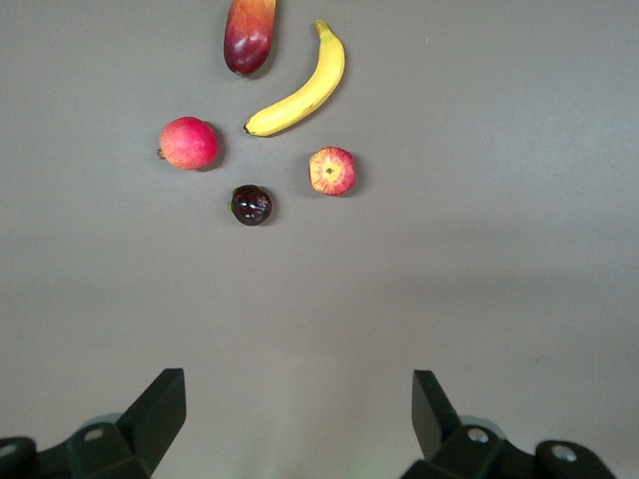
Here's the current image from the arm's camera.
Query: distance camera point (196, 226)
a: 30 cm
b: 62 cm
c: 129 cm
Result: b: 62 cm
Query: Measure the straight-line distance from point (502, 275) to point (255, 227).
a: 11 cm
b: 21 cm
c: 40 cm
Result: c: 40 cm
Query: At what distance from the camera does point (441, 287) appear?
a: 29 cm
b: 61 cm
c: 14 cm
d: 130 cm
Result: b: 61 cm
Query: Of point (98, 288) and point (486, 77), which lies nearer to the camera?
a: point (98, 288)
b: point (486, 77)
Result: b: point (486, 77)
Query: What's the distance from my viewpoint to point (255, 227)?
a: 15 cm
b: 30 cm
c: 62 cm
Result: c: 62 cm
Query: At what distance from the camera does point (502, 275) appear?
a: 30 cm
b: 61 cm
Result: b: 61 cm
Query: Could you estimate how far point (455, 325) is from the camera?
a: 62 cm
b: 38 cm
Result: a: 62 cm
